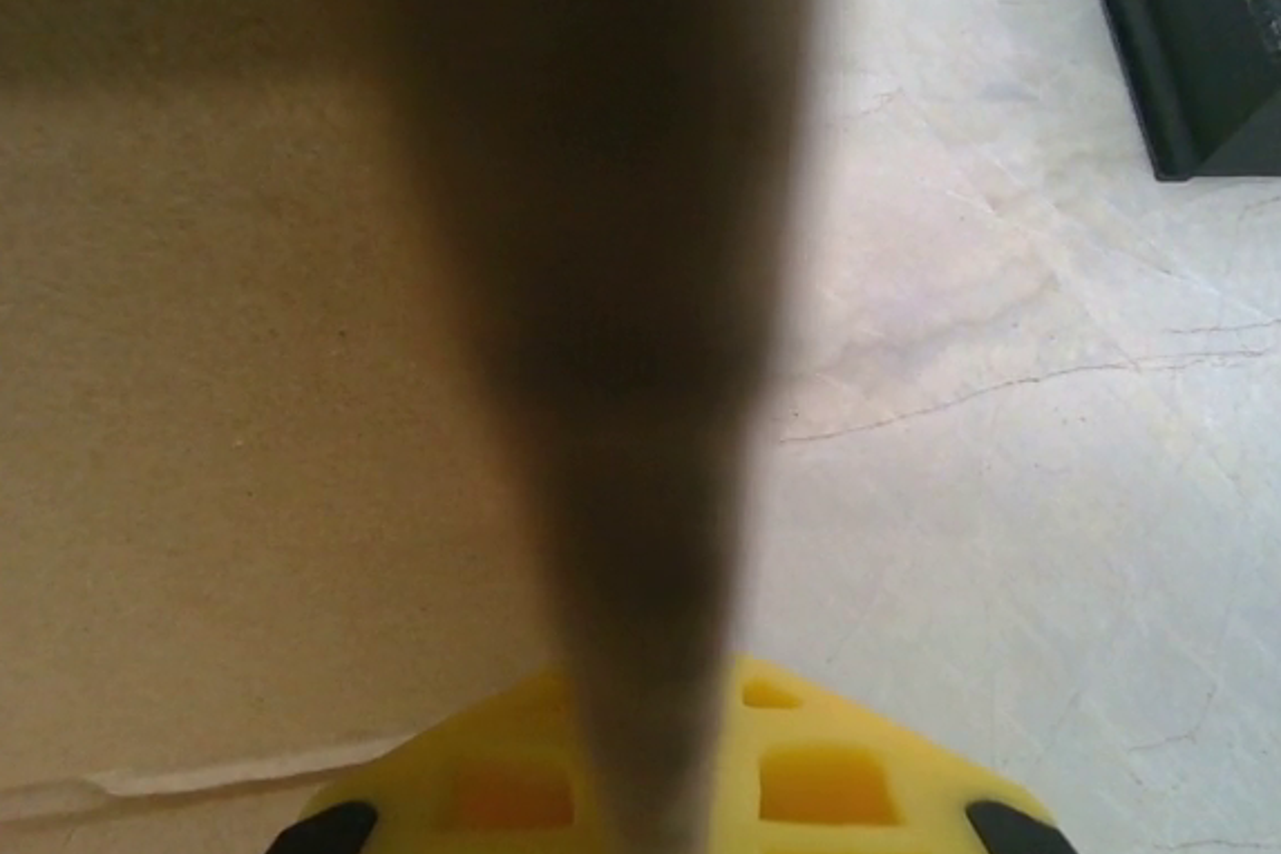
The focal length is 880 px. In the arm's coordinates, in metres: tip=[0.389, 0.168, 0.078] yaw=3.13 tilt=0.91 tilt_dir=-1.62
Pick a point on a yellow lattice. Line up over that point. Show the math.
Yellow lattice: pixel (843, 788)
Where the gripper would land: (650, 743)
Gap right in the picture ≈ 0.014 m
Gap up in the picture ≈ -0.008 m
Picture right, in the arm's axes = (cos(yaw), sin(yaw)) = (cos(3.13), sin(3.13)) = (-1.000, 0.012)
Picture up, in the arm's axes = (-sin(yaw), cos(yaw)) = (-0.012, -1.000)
Move = gap right · picture right + gap up · picture up = 0.014 · (-1.000, 0.012) + (-0.008) · (-0.012, -1.000) = (-0.014, 0.008) m
New position = tip + move = (0.389, 0.168) + (-0.014, 0.008) = (0.375, 0.176) m
Distance to move = √((-0.014)² + 0.008²) = 0.016 m
Lined up to begin with (within 0.02 m)? 0.016 < 0.02, so yes
